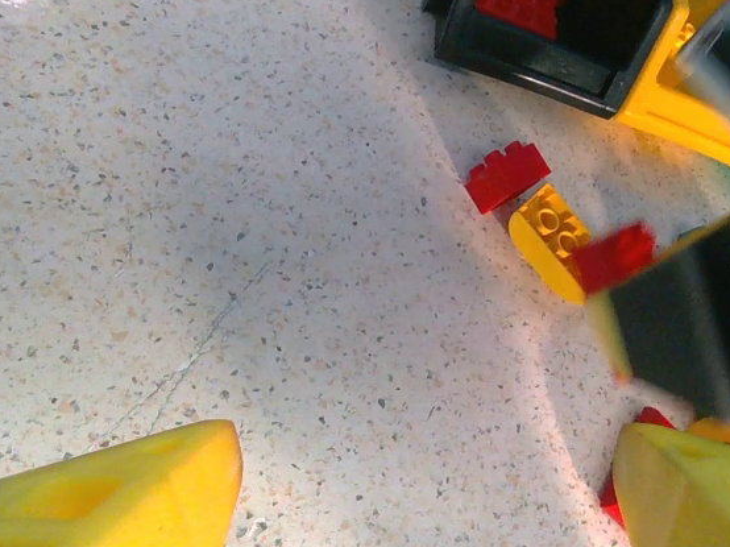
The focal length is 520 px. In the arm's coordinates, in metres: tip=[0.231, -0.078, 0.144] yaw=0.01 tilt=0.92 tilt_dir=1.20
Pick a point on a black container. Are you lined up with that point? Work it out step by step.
Black container: pixel (525, 70)
Where the gripper would land if it went straight down: (282, 449)
Error right in the image ≈ 0.106 m
Error up in the image ≈ 0.199 m
Image right, in the arm's axes = (cos(yaw), sin(yaw)) = (cos(0.01), sin(0.01)) = (1.000, 0.010)
Image up, in the arm's axes = (-sin(yaw), cos(yaw)) = (-0.010, 1.000)
Move = error right × image right + error up × image up = 0.106 × (1.000, 0.010) + 0.199 × (-0.010, 1.000) = (0.104, 0.200) m
Goal = tip + move = (0.231, -0.078) + (0.104, 0.200) = (0.335, 0.122) m
Distance to move = √(0.104² + 0.200²) = 0.225 m
Lined up (within 0.02 m)? 0.225 ≥ 0.02, so no
